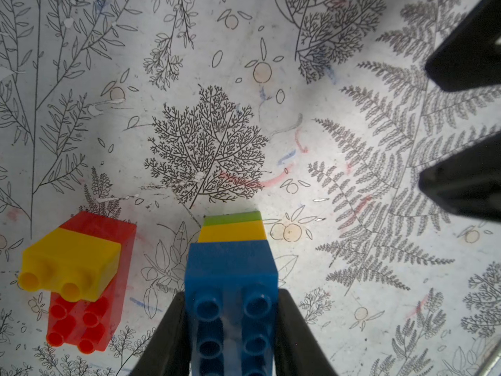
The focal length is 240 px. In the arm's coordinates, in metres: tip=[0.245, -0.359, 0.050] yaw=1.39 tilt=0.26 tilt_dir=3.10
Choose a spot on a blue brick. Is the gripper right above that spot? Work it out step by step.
Blue brick: at (232, 274)
Spot straight below the gripper: (229, 300)
Gap right in the image ~ 0.002 m
Gap up in the image ~ 0.020 m
Image right, in the arm's axes = (cos(yaw), sin(yaw)) = (cos(1.39), sin(1.39)) = (0.180, 0.984)
Image up, in the arm's axes = (-sin(yaw), cos(yaw)) = (-0.984, 0.180)
Move = gap right * image right + gap up * image up = 0.002 * (0.180, 0.984) + 0.020 * (-0.984, 0.180) = (-0.019, 0.006) m
Goal = tip + move = (0.245, -0.359) + (-0.019, 0.006) = (0.226, -0.353) m
Distance to move = sqrt((-0.019)**2 + 0.006**2) = 0.01992 m
Lined up (within 0.02 m)? 0.01992 < 0.02, so yes
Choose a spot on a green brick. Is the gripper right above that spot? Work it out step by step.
Green brick: at (246, 216)
Spot straight below the gripper: (229, 300)
Gap right in the image ~ 0.009 m
Gap up in the image ~ 0.018 m
Image right, in the arm's axes = (cos(yaw), sin(yaw)) = (cos(1.39), sin(1.39)) = (0.180, 0.984)
Image up, in the arm's axes = (-sin(yaw), cos(yaw)) = (-0.984, 0.180)
Move = gap right * image right + gap up * image up = 0.009 * (0.180, 0.984) + 0.018 * (-0.984, 0.180) = (-0.016, 0.012) m
Goal = tip + move = (0.245, -0.359) + (-0.016, 0.012) = (0.229, -0.347) m
Distance to move = sqrt((-0.016)**2 + 0.012**2) = 0.02000 m
Lined up (within 0.02 m)? 0.02000 >= 0.02, so no
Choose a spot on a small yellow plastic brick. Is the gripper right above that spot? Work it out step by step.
Small yellow plastic brick: at (70, 262)
Spot straight below the gripper: (229, 300)
Gap right in the image ~ -0.064 m
Gap up in the image ~ 0.014 m
Image right, in the arm's axes = (cos(yaw), sin(yaw)) = (cos(1.39), sin(1.39)) = (0.180, 0.984)
Image up, in the arm's axes = (-sin(yaw), cos(yaw)) = (-0.984, 0.180)
Move = gap right * image right + gap up * image up = -0.064 * (0.180, 0.984) + 0.014 * (-0.984, 0.180) = (-0.025, -0.060) m
Goal = tip + move = (0.245, -0.359) + (-0.025, -0.060) = (0.220, -0.419) m
Distance to move = sqrt((-0.025)**2 + (-0.060)**2) = 0.065 m
Lined up (within 0.02 m)? 0.065 >= 0.02, so no
